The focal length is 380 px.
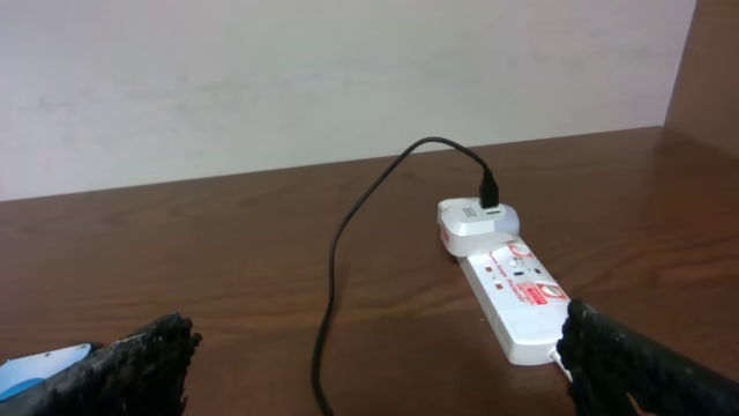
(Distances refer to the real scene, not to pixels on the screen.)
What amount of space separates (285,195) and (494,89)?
35.6cm

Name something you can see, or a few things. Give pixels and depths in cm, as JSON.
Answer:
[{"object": "phone", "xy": [35, 369], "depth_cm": 29.2}, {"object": "socket", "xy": [514, 294], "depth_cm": 29.7}, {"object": "white adapter", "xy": [473, 223], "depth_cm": 33.0}, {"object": "pale wall", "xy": [290, 81], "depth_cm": 54.5}]

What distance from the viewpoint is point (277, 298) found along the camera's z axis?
0.352 metres

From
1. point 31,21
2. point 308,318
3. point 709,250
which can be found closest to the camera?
point 308,318

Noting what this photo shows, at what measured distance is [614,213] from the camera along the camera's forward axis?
1.385 feet

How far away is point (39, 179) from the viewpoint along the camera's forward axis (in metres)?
0.583

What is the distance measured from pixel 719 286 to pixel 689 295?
0.032 m

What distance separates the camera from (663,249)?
36.4 cm

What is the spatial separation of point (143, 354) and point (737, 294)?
0.427m

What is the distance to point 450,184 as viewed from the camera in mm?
512

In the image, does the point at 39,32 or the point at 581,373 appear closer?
the point at 581,373

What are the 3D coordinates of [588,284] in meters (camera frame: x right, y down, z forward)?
(0.199, 0.070, 0.333)

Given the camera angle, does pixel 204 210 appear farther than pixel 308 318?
Yes

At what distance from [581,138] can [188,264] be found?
609mm

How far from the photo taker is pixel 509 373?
10.45 inches

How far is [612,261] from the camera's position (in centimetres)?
35.6

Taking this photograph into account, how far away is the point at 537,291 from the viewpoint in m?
0.296

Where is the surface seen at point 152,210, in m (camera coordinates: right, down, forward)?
(-0.297, 0.006, 0.519)
